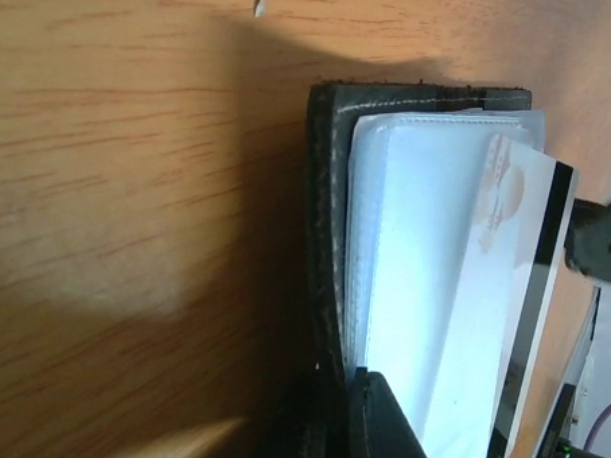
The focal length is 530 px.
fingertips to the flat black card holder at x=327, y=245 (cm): 3.6
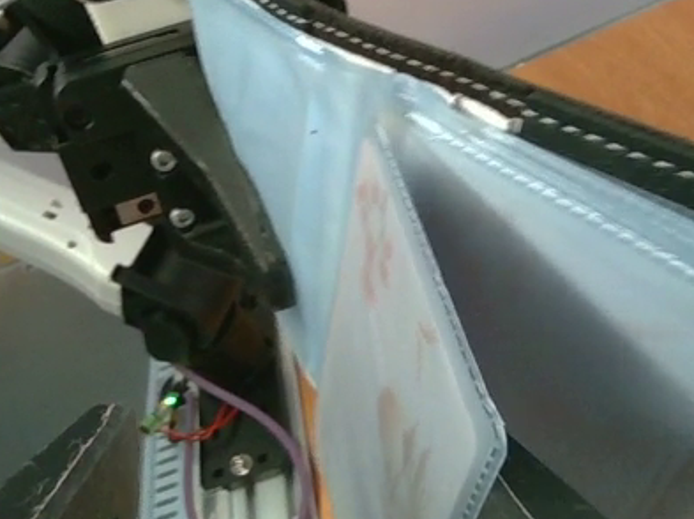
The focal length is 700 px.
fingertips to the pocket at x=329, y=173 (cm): 4.8
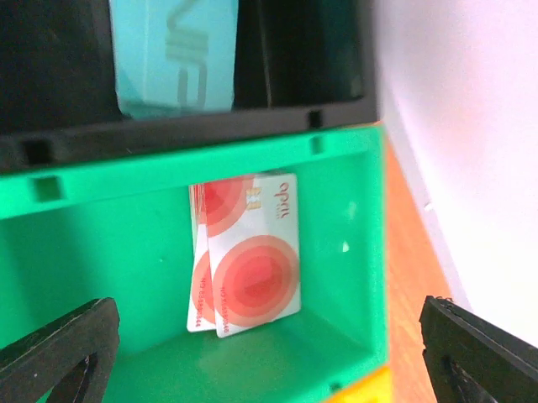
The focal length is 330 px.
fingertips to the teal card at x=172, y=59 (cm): 12.1
